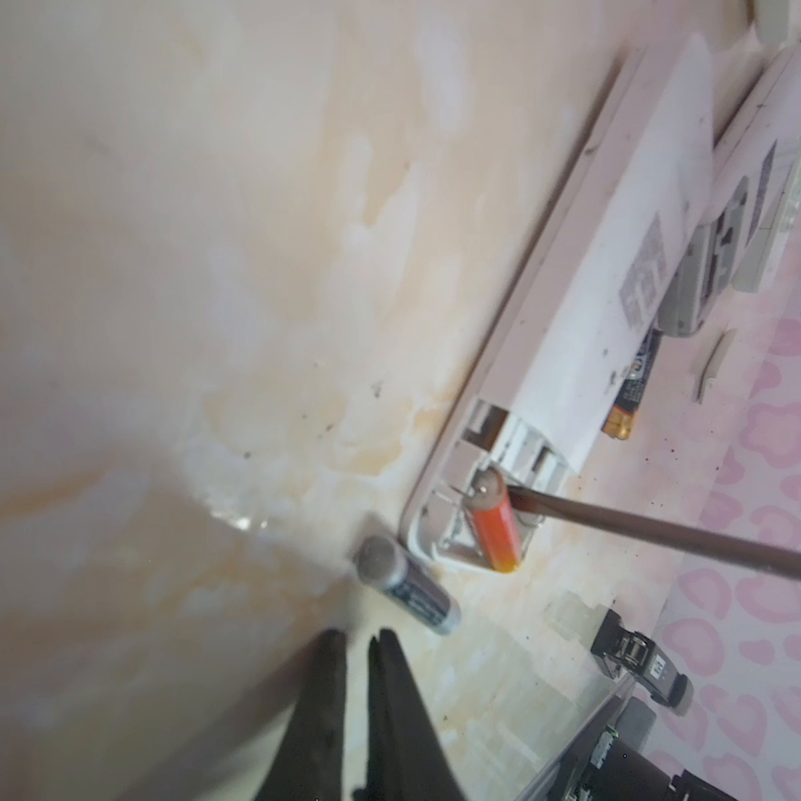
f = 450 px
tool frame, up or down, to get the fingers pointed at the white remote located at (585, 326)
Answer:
up
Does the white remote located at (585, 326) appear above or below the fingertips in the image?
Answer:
above
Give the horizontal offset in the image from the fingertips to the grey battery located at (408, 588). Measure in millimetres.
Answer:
right by 12 millimetres
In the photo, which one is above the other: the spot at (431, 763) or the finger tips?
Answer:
the finger tips
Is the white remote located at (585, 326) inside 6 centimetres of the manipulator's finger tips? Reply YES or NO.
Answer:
NO
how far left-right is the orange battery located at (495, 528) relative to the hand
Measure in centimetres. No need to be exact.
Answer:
right by 3 centimetres
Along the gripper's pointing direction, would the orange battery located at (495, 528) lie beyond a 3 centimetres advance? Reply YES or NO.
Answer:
NO
